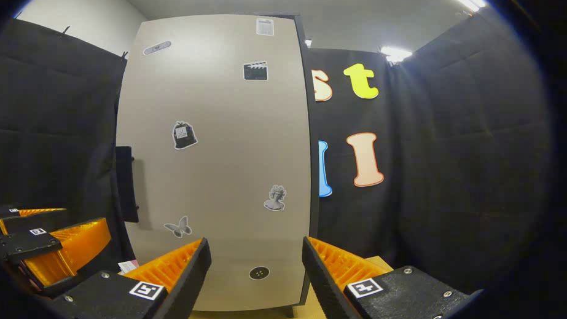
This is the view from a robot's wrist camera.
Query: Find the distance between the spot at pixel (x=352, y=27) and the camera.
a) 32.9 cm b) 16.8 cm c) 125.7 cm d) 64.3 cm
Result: c)
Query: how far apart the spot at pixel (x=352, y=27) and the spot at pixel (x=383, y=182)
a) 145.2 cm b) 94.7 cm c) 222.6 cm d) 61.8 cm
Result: a)
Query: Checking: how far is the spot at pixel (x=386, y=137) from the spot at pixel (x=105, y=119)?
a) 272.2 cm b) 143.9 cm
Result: b)
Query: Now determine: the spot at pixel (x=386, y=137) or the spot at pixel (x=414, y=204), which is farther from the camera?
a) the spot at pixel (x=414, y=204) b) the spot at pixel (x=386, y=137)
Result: b)
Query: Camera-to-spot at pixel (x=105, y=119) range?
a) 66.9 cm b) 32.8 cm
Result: a)
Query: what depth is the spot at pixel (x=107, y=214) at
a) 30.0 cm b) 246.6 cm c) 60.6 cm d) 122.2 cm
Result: c)
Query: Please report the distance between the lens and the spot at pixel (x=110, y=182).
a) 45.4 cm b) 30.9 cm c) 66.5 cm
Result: c)
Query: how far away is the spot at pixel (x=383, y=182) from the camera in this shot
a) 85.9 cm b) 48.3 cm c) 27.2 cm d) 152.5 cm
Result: a)
